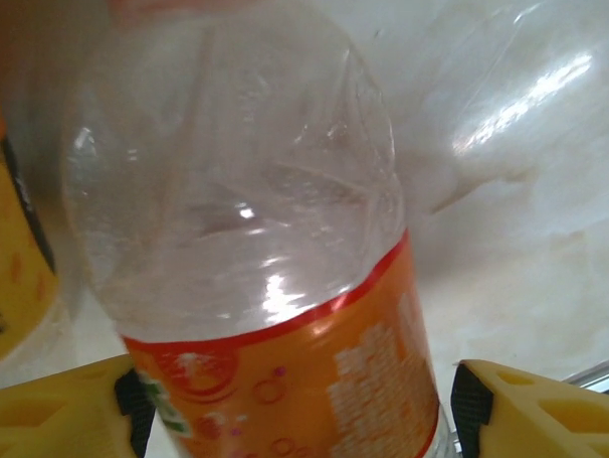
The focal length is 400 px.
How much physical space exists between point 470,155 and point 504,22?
0.094 feet

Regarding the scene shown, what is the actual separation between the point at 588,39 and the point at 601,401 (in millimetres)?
72

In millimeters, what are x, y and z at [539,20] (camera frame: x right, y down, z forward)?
(49, -43, 82)

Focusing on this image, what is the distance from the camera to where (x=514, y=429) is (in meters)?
0.07

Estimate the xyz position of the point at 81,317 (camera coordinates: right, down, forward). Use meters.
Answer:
(-0.069, 0.027, 0.120)

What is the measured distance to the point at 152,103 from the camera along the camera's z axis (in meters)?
0.09

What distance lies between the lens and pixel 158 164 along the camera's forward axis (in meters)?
0.09

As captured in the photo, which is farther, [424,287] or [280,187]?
[424,287]

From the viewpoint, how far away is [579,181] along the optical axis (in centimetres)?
9.8

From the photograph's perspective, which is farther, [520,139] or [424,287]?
[424,287]

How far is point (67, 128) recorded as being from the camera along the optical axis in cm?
9.3

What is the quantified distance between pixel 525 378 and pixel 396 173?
52mm

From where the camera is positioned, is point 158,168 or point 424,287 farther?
point 424,287

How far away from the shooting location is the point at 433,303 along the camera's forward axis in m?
0.12

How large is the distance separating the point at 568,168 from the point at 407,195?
39mm

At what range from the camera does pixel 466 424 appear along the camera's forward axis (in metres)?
0.09

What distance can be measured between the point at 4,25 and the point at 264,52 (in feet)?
0.18

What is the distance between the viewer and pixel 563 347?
0.12 m

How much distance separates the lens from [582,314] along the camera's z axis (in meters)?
0.12

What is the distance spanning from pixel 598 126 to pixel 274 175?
3.00 inches

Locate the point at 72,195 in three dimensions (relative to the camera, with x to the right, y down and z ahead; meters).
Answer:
(-0.059, -0.008, 0.099)
